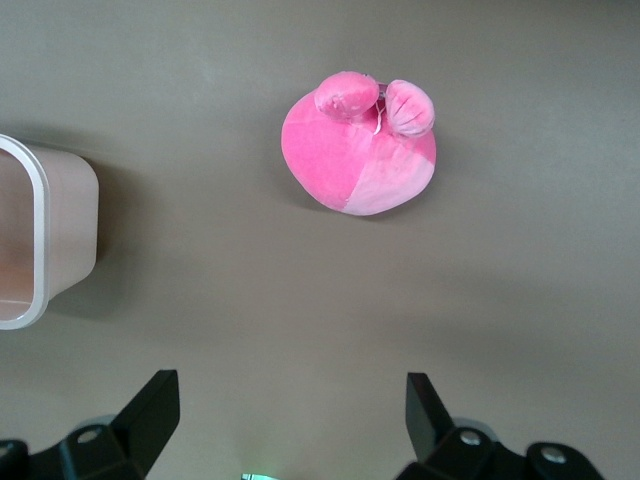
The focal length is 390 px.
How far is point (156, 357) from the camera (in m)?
0.623
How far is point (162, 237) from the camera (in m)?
0.581
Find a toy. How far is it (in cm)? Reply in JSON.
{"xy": [358, 140], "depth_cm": 39.0}
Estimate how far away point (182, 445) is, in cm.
65.3
